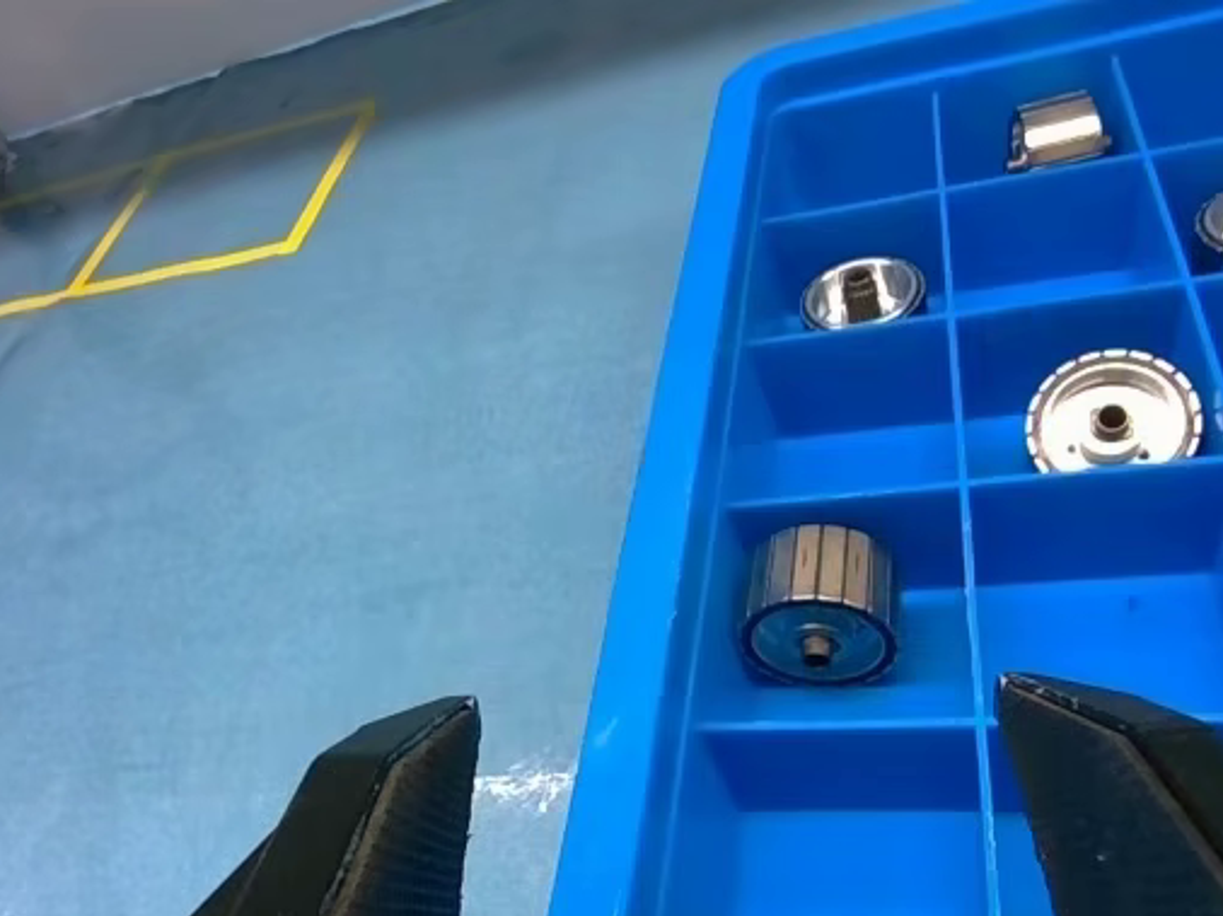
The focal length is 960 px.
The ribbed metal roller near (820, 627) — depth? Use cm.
20.1 cm
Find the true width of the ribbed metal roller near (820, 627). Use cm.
3.1 cm
